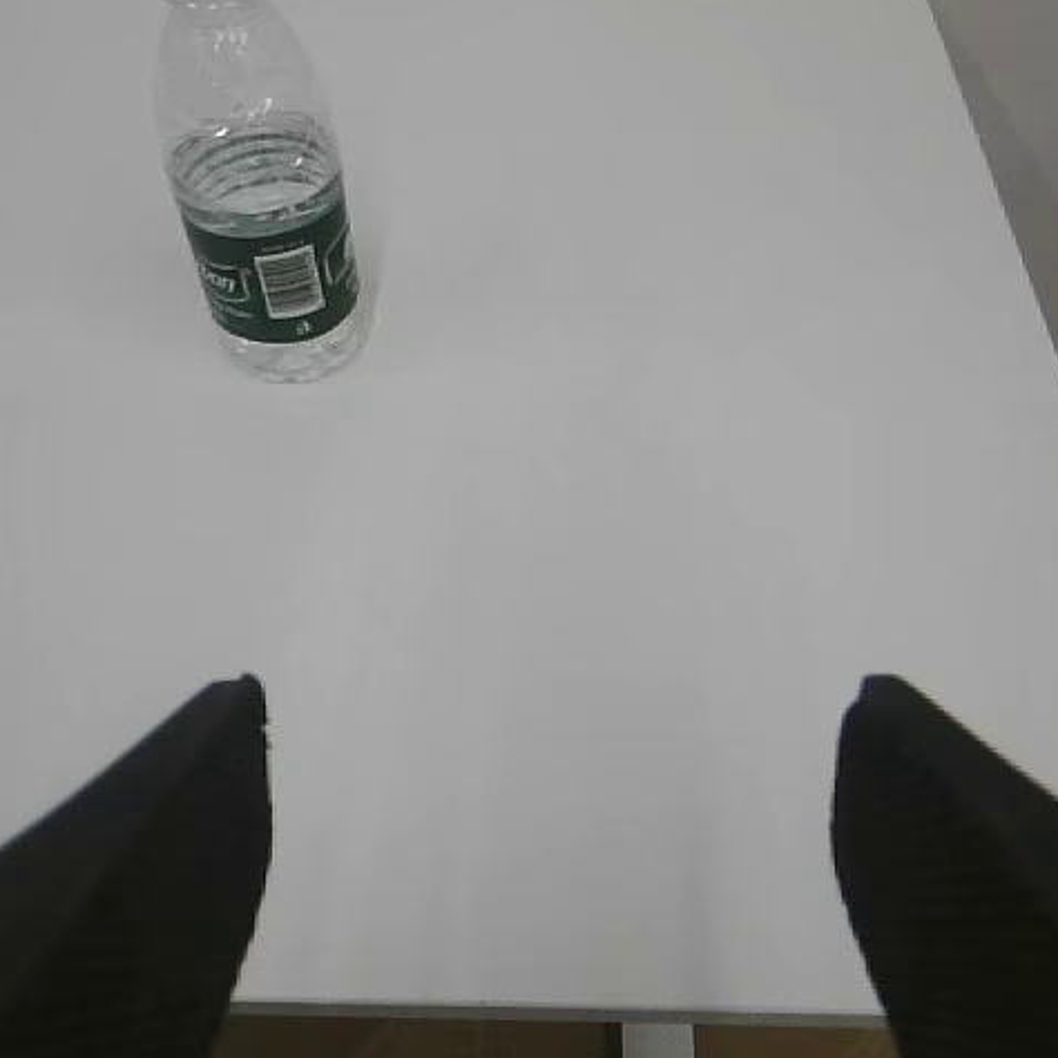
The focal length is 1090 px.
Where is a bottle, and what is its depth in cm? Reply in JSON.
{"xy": [264, 197], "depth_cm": 37.7}
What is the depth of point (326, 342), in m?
0.435
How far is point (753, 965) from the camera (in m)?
0.318
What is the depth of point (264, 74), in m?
0.364
